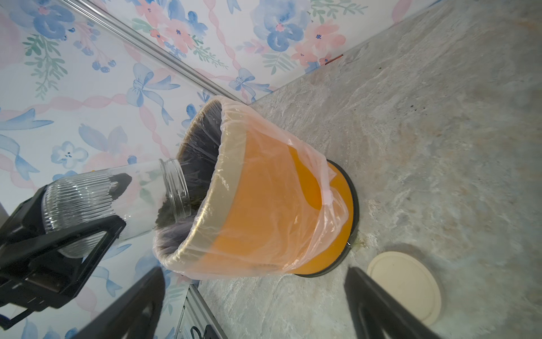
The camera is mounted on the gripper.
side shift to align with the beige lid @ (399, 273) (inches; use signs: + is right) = 7
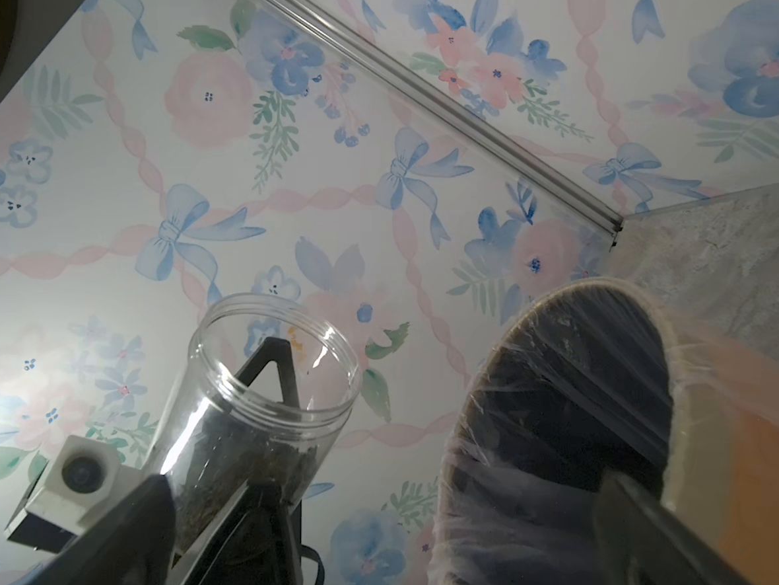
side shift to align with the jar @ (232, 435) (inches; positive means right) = -3
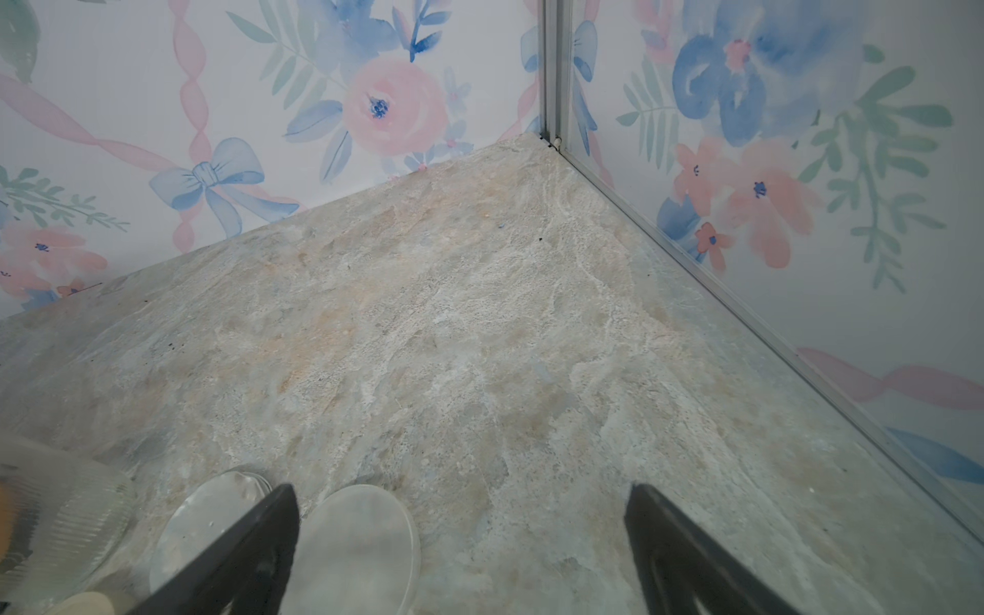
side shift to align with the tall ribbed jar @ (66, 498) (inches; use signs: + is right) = -11
